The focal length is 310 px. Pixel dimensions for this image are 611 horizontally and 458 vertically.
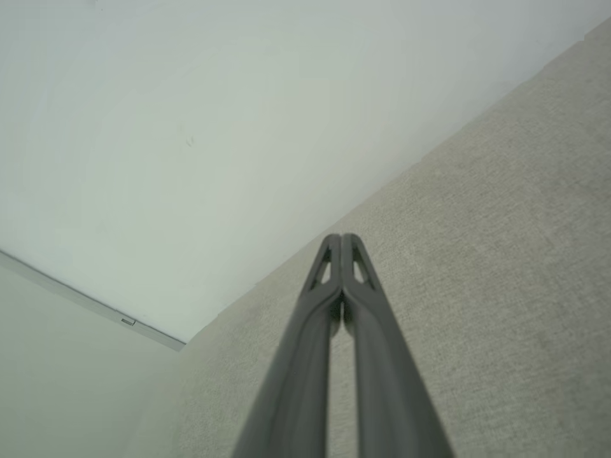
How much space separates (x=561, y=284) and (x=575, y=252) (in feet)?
0.07

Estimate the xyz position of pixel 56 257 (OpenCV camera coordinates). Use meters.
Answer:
(-0.670, 0.078, 0.897)

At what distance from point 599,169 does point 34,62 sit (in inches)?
33.16

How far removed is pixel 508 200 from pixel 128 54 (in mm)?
639

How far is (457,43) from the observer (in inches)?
18.49

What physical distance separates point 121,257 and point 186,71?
0.53 meters

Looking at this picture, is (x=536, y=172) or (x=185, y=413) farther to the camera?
(x=185, y=413)

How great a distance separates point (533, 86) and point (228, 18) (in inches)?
18.02

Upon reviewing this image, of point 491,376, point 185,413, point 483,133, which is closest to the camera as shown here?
point 491,376

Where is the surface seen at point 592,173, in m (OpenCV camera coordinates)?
(0.191, -0.037, 0.186)

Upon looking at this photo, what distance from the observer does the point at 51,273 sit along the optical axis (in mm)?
942

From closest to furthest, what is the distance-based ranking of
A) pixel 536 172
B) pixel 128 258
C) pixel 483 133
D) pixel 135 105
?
pixel 536 172 < pixel 483 133 < pixel 135 105 < pixel 128 258

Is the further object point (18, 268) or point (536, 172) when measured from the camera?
point (18, 268)

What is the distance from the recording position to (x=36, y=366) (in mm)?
856

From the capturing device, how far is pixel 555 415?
0.13 m

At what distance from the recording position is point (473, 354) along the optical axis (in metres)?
0.18

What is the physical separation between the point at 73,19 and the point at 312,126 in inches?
17.22

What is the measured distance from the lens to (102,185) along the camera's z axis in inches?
28.99

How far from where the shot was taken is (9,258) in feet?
3.02

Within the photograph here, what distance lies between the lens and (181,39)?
53.6cm

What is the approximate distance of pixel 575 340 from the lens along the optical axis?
0.14m

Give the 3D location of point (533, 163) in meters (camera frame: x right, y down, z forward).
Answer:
(0.184, -0.053, 0.233)

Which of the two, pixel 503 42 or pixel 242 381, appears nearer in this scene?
pixel 242 381
